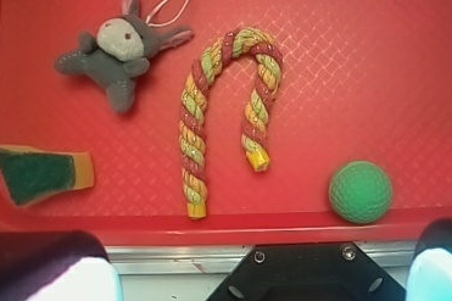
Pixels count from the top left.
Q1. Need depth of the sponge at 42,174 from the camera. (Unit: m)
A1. 0.263 metres

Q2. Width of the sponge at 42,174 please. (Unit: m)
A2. 0.031 metres

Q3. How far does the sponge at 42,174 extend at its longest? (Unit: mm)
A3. 61 millimetres

